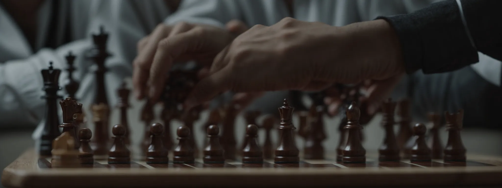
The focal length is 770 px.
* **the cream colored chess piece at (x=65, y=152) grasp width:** 24 mm.
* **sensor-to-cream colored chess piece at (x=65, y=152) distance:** 704 mm.
